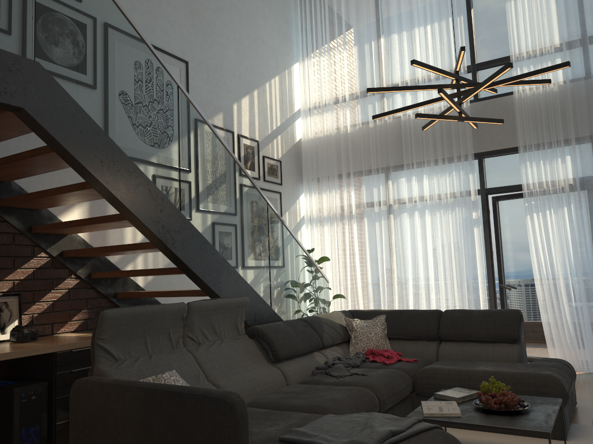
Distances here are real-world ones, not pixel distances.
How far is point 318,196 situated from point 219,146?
10.6 ft

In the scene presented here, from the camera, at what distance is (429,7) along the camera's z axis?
21.0 ft

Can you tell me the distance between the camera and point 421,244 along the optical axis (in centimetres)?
619

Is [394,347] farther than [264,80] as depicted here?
No

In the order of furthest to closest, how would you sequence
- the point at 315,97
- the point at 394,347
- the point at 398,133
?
the point at 315,97
the point at 398,133
the point at 394,347

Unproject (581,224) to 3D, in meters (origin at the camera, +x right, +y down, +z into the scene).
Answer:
(2.95, 0.03, 5.31)

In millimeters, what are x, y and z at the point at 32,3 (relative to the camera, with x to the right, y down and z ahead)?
(-1384, -1150, 2694)

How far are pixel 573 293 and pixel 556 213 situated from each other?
2.81 ft

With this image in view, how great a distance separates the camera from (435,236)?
6131 millimetres

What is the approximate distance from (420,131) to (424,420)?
4332 millimetres

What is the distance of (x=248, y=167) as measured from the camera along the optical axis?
6161mm

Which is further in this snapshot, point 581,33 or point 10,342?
point 581,33

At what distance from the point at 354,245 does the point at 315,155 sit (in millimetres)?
1348

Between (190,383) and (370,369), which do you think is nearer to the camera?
(190,383)

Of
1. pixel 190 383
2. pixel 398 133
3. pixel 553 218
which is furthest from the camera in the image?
pixel 398 133

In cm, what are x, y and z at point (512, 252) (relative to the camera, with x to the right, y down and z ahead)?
(256, 36, 611)

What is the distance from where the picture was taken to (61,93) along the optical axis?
9.01 ft

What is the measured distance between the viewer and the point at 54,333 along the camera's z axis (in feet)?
12.8

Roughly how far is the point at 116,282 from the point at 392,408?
8.15 ft

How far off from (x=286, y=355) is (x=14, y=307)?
76.7 inches

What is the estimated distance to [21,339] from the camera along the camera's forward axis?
3.41m

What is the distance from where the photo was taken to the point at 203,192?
12.2 feet

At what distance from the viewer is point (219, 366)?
3.23 m
